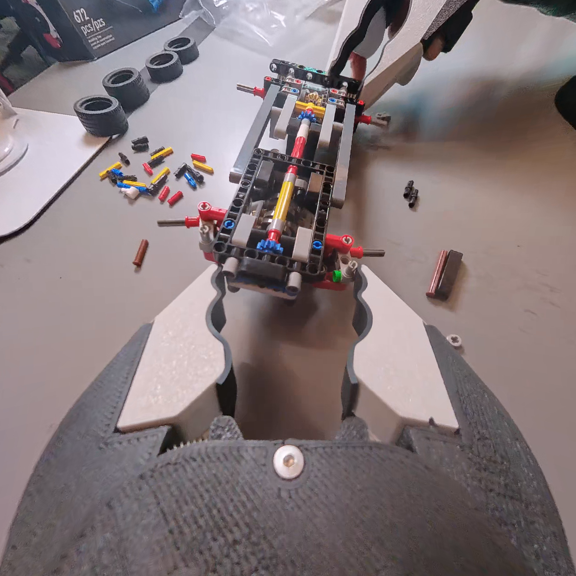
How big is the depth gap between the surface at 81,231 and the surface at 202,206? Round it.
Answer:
3 in.
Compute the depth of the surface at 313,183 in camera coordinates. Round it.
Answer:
6 in.
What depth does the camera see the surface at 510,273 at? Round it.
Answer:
7 in.
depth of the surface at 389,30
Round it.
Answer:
10 in.
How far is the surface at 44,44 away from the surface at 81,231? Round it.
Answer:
14 in.
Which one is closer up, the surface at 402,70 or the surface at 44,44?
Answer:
The surface at 402,70.
